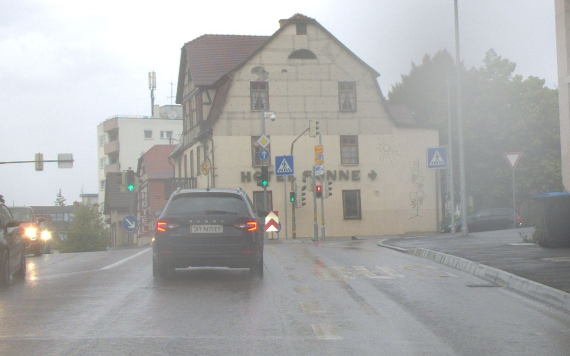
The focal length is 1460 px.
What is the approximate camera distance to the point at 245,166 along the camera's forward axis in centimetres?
7984

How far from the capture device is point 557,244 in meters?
28.5

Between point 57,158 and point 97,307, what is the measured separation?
62.5m

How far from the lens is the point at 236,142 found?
79.9 meters

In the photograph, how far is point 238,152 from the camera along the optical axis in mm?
79862

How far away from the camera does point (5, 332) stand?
14550mm

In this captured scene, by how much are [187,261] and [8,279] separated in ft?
10.5

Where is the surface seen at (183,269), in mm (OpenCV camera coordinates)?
(-1554, 1384, 22250)

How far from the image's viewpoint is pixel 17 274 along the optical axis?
76.5 feet

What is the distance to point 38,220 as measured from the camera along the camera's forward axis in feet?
137

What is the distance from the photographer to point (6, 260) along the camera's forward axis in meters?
23.0

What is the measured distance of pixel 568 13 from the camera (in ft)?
174

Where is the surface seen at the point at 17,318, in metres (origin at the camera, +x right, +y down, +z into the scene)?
(-3.01, 1.57, 16.38)

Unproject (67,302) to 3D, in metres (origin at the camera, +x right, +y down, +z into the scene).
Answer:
(-2.71, 1.54, 18.14)
